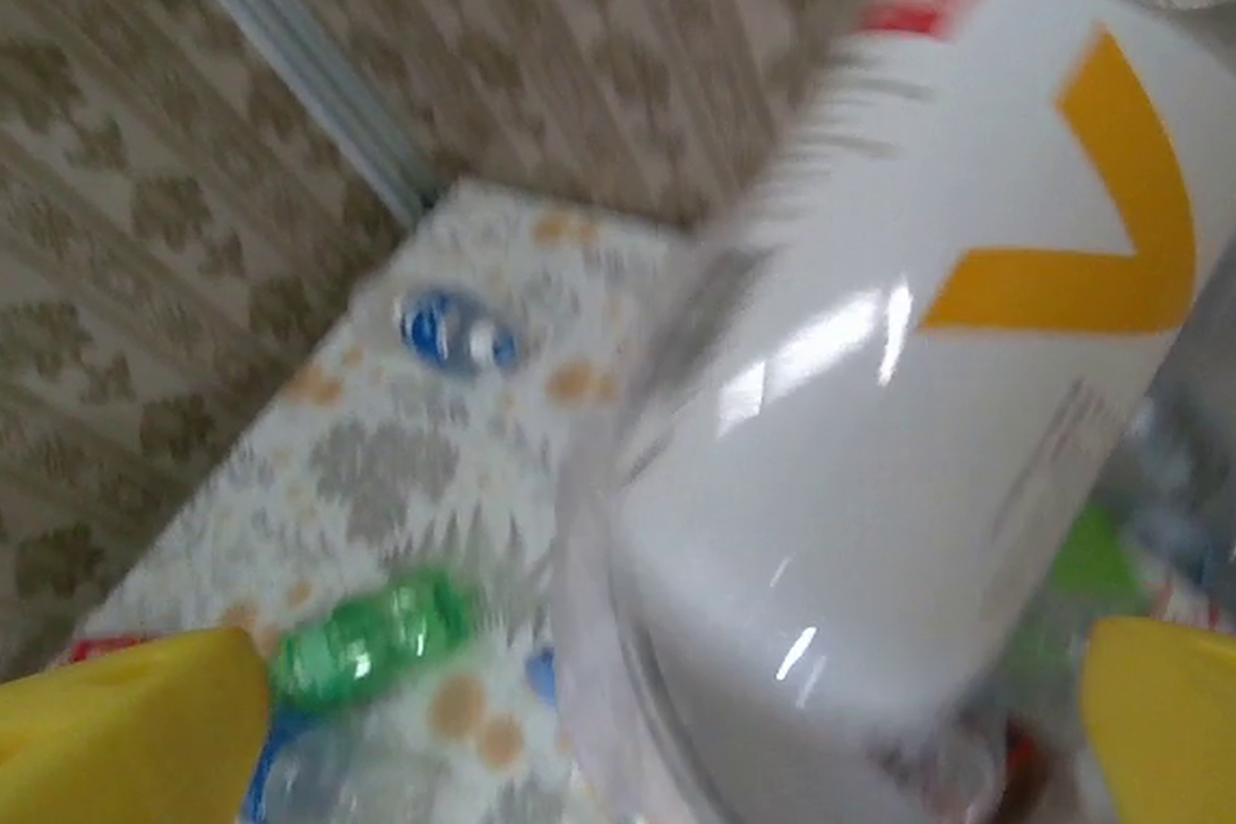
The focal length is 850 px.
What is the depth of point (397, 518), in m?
0.63
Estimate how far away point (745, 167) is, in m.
0.59
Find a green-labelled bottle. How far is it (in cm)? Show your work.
Position in the image: (339, 658)
Endpoints: (352, 598), (394, 679)
Size in the image = √((394 - 352)² + (679 - 598)²) = 91 px
True size ≈ 5.6 cm
Distance = focal length · true size / size in the image = 850 · 5.6 / 91 = 52.3 cm
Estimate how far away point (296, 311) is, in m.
0.83
